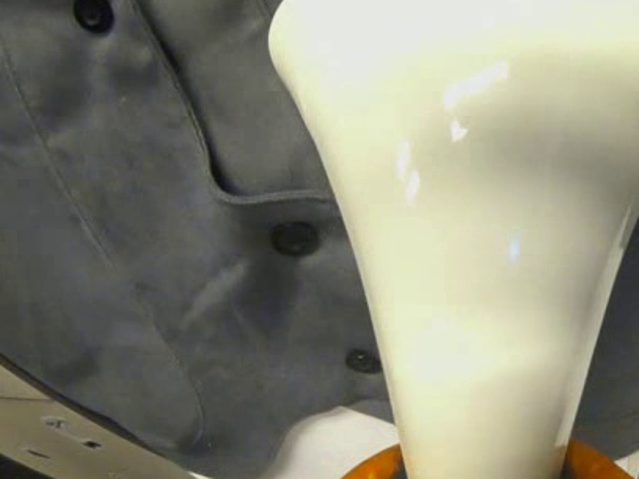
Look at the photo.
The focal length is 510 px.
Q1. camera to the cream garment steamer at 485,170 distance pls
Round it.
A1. 9 centimetres.

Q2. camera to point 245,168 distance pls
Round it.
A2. 16 centimetres.

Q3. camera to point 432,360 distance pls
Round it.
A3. 10 centimetres.

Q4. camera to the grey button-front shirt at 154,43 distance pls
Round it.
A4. 14 centimetres.

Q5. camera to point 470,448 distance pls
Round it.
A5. 10 centimetres.

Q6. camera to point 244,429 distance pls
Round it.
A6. 27 centimetres.

